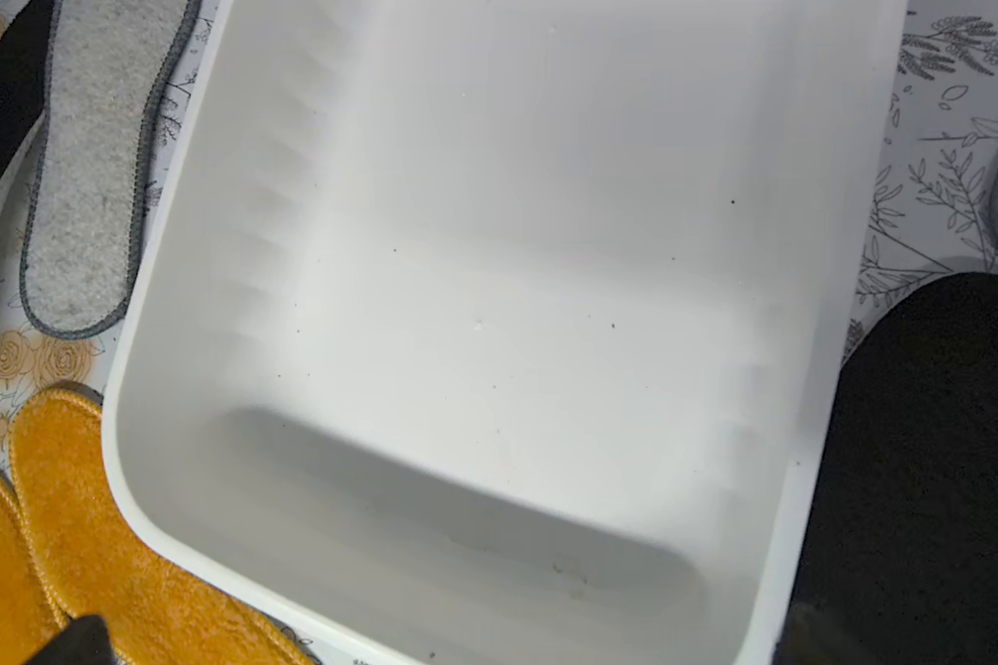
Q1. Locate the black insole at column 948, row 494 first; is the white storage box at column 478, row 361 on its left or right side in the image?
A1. left

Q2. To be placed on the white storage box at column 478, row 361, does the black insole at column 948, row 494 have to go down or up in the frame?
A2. up

